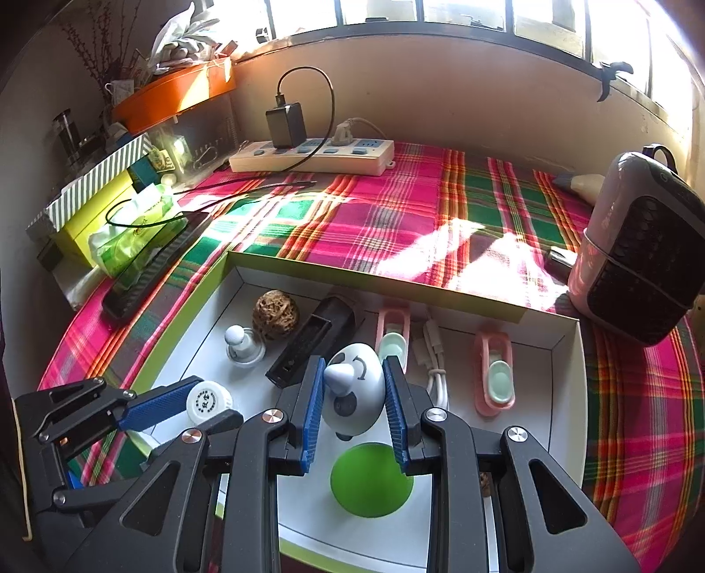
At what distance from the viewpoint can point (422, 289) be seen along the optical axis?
14.7 cm

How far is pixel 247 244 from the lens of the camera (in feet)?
0.80

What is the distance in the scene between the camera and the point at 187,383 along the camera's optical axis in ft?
0.41

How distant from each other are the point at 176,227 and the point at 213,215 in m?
0.06

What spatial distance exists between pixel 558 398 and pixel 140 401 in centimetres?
23.1

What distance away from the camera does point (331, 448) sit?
0.13 meters

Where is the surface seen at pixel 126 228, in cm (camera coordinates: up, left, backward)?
(8.4, 27.7, -24.3)

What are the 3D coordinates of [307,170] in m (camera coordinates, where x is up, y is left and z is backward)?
(0.168, 0.058, -0.336)

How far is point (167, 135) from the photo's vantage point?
1.123ft

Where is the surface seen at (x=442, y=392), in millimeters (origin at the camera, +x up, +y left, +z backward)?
(-51, -48, -129)

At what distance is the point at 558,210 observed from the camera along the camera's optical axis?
0.814ft

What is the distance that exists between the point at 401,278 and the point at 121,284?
29.9 cm

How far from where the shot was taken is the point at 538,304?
0.17m

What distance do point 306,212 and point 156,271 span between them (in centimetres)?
17.0

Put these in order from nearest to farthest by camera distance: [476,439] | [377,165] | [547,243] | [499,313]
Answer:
[476,439]
[499,313]
[547,243]
[377,165]

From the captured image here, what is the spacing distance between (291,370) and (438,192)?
24.5 centimetres

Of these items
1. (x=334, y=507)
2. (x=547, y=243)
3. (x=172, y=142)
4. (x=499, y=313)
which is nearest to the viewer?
(x=334, y=507)

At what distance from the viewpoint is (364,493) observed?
3.36 inches

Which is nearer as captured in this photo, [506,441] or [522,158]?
[506,441]

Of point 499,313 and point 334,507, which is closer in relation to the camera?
point 334,507

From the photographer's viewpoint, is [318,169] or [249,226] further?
[318,169]

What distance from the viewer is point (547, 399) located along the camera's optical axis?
122mm

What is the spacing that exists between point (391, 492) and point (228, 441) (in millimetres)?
64
